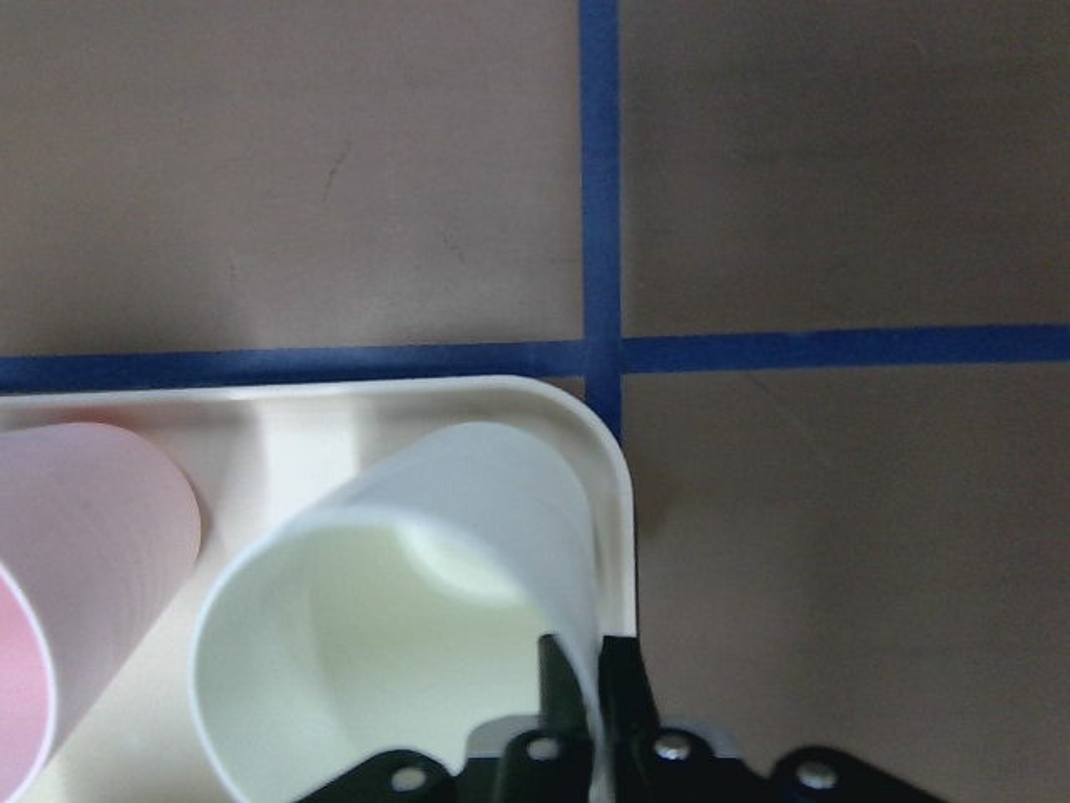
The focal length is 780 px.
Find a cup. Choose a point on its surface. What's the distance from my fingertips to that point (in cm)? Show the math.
Where the fingertips would meet: pixel (599, 682), depth ≈ 16.0 cm
Cup: pixel (373, 628), depth ≈ 20.3 cm
Forward = object depth − fingertip depth = 20.3 − 16.0 = 4.3 cm
Right of the fingertips ≈ -5.6 cm
Down from the fingertips ≈ 0.1 cm
Straight-line distance = √(forward² + right² + down²) = √(4.3² + (-5.6)² + 0.1²) = 7.1 cm
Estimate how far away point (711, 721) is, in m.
0.23
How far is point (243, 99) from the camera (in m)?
0.20
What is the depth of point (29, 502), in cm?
15.5
